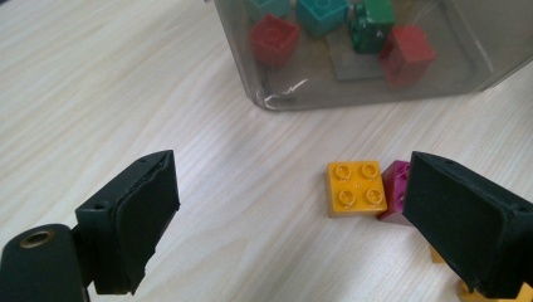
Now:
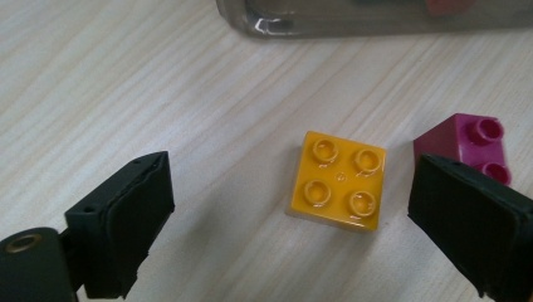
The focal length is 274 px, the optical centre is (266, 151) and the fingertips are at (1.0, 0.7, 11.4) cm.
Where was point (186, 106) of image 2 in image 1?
[227, 158]
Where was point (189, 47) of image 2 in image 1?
[227, 118]
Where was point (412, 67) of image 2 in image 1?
[379, 125]
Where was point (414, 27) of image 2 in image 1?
[379, 98]
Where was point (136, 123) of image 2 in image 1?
[195, 172]
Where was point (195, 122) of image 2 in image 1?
[234, 169]
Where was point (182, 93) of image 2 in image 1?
[225, 150]
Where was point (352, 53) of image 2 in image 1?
[337, 118]
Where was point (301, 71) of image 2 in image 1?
[302, 132]
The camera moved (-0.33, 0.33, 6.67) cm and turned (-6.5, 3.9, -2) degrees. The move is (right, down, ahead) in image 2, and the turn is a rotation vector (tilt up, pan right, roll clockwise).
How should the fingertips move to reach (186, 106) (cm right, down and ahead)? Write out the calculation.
Match in image 1: (227, 158)
Lens distortion: small
Corrected for the turn = (227, 158) rotated by (6.5, -3.9, 2) degrees = (208, 125)
Parallax in x = 208 - 186 = 22 px
Pixels from centre = 208 - 266 = -58 px
Depth = (focal length · move right - pixels from centre · move ahead) / parallax = (274 · (-0.33) - (-58) · 6.67) / 22 = (-90.42 - (-386.86)) / 22 = 296.44 / 22 = 13.5 cm
Right of the camera = (x - centre x) · depth / focal length = (186 - 266) · 13.5 / 274 = -3.9 cm
Down from the camera = (y - centre y) · depth / focal length = (106 - 151) · 13.5 / 274 = -2.2 cm
Offset = (right, down, depth) - fingertips = (-3.9, -2.2, 13.5) - (1.0, 0.7, 11.4) = (-4.9, -2.9, 2.1) cm
Is that point where the fingertips would close? no
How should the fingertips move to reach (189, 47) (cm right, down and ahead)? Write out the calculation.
Match in image 1: (227, 118)
Lens distortion: small
Corrected for the turn = (227, 118) rotated by (6.5, -3.9, 2) degrees = (208, 84)
Parallax in y = 84 - 47 = 37 px
Pixels from centre = 84 - 151 = -67 px
Depth = (focal length · move down - pixels from centre · move ahead) / parallax = (274 · 0.33 - (-67) · 6.67) / 37 = (90.42 - (-446.89)) / 37 = 537.31 / 37 = 14.5 cm
Right of the camera = (x - centre x) · depth / focal length = (189 - 266) · 14.5 / 274 = -4.1 cm
Down from the camera = (y - centre y) · depth / focal length = (47 - 151) · 14.5 / 274 = -5.5 cm
Offset = (right, down, depth) - fingertips = (-4.1, -5.5, 14.5) - (1.0, 0.7, 11.4) = (-5.1, -6.2, 3.1) cm
Is that point where the fingertips would close? no
